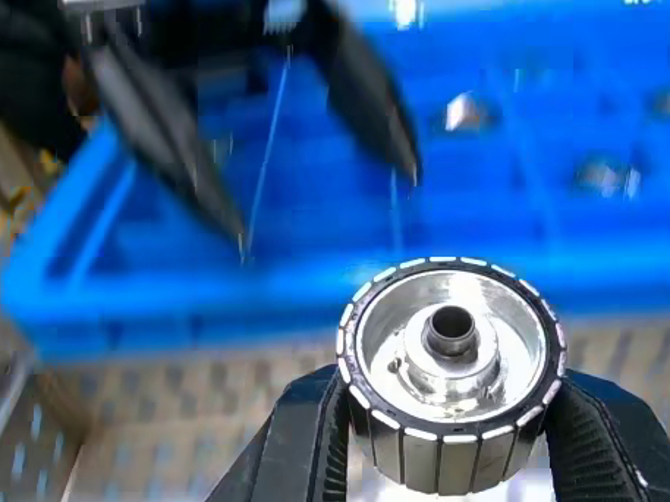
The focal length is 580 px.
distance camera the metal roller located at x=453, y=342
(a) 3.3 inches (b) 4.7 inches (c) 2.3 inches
(a)
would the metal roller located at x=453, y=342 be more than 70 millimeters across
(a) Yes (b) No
(b)
